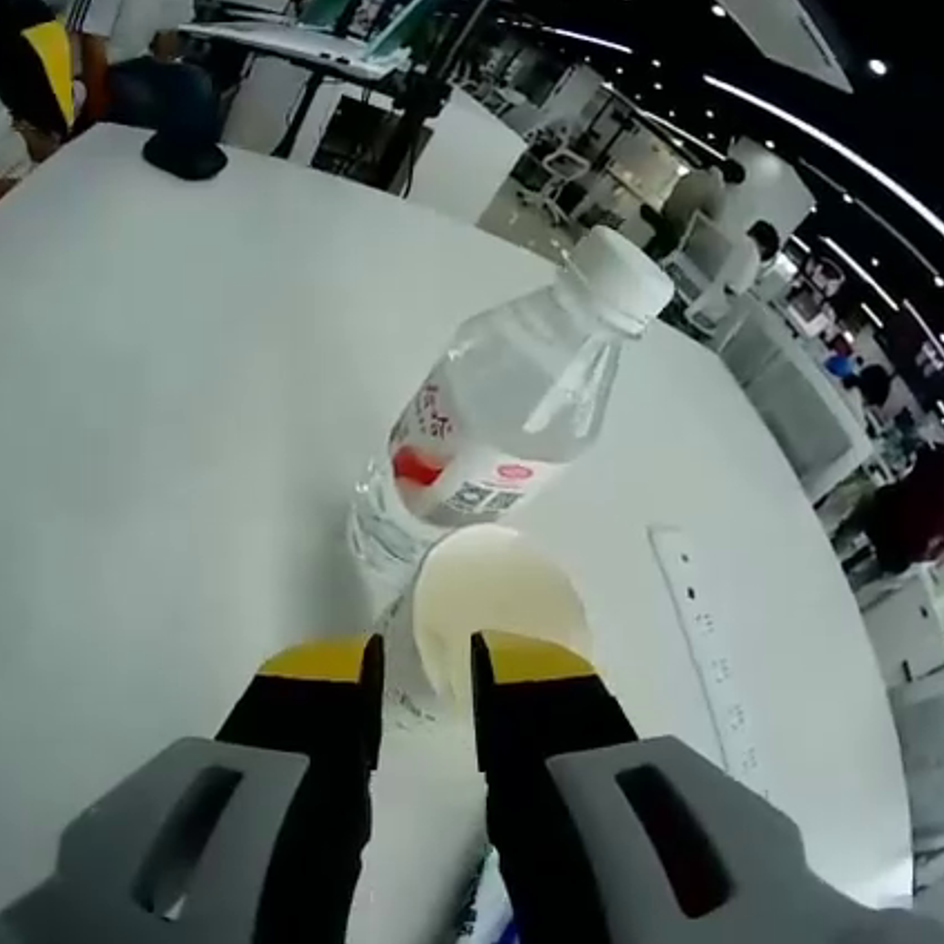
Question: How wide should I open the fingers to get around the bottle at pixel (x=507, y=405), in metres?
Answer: 0.065 m

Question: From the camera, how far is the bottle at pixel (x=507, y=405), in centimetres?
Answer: 16.5 cm

